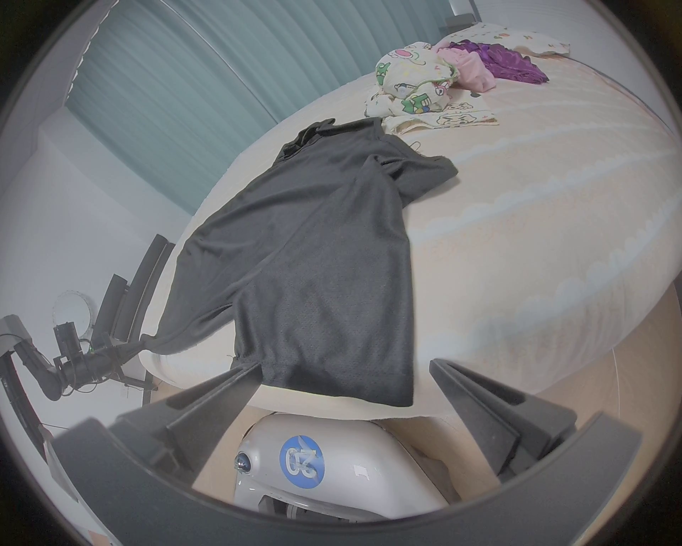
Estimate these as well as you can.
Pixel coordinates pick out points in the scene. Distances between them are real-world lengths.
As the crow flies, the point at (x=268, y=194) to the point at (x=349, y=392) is 31.5 centimeters.
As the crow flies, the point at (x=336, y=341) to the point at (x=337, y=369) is 1.7 centimeters.
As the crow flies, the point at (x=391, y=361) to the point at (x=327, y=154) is 29.5 centimeters.
